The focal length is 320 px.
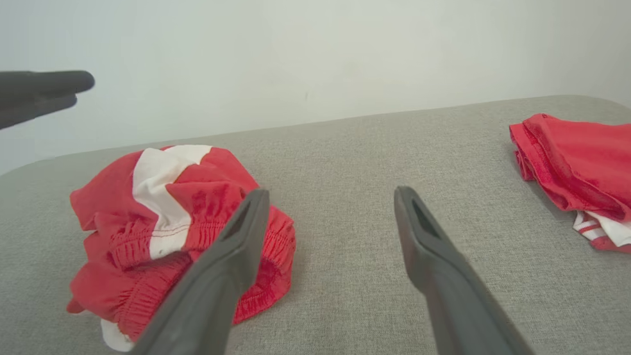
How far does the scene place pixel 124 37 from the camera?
2.074 ft

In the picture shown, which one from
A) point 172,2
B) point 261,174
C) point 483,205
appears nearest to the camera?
point 483,205

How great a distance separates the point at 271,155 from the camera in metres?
0.408

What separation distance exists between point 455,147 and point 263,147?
0.806ft

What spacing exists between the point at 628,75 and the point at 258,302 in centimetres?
75.8

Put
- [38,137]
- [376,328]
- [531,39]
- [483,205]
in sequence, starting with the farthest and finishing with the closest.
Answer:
[38,137], [531,39], [483,205], [376,328]

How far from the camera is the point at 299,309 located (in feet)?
0.711

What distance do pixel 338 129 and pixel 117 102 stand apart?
534 mm

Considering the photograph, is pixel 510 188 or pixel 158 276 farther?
pixel 510 188

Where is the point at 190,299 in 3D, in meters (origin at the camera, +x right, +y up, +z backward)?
(-0.027, -0.027, -0.070)

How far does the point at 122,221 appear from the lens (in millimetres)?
222

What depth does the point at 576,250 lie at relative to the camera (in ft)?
0.671

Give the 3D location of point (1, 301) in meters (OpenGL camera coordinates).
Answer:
(-0.276, -0.109, -0.282)

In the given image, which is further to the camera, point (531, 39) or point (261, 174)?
point (531, 39)

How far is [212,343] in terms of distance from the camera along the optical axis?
0.067m

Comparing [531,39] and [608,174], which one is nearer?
[608,174]

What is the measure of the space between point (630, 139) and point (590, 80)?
1.365 feet

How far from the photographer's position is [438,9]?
0.534 m

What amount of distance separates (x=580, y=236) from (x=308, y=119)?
0.534m

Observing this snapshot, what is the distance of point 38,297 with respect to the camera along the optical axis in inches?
10.89

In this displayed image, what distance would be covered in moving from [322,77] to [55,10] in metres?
0.518

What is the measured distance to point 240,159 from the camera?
417 millimetres

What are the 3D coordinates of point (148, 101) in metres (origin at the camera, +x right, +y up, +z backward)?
(-0.351, 0.160, -0.697)
